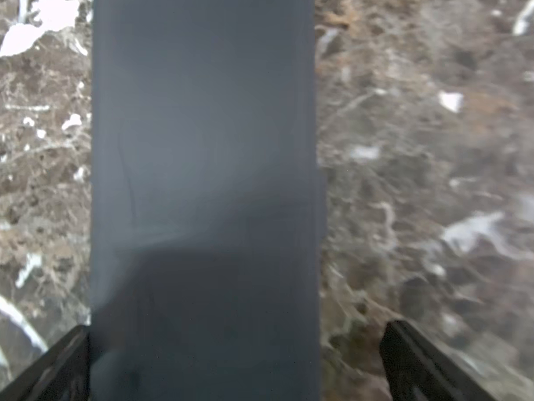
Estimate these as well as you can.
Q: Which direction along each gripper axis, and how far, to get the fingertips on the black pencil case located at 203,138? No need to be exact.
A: It needs 12 mm to the left, 51 mm up and 38 mm forward.
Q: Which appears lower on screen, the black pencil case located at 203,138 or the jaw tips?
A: In the picture, the jaw tips appear lower than the black pencil case located at 203,138.
